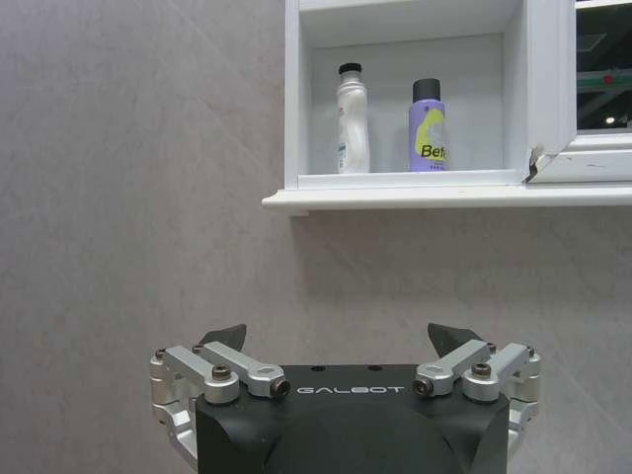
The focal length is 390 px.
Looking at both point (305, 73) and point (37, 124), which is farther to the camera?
point (37, 124)

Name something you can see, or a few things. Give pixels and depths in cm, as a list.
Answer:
- white bottle (352, 119): 48.8 cm
- purple bottle (426, 125): 47.0 cm

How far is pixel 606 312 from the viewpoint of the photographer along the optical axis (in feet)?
1.632

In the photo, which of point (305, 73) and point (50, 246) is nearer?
point (305, 73)

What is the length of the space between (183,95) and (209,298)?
1.065ft

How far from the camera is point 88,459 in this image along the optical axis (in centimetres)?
64.0

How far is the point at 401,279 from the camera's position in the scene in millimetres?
546

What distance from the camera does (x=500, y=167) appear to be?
0.520 metres

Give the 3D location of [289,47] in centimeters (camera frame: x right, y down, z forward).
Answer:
(-3.4, -24.2, 47.9)

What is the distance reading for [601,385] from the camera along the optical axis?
49.8 centimetres

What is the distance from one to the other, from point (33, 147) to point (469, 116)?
2.337 feet

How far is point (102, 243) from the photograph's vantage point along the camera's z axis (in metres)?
0.638

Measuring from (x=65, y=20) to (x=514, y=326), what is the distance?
85.9 centimetres

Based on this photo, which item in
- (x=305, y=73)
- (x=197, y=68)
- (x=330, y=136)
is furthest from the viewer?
(x=197, y=68)

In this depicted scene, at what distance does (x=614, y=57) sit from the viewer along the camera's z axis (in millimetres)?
423

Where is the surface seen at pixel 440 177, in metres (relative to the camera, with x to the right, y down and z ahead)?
(0.140, -0.075, 0.440)

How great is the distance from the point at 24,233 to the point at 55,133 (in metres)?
0.181

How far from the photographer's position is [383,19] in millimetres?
497
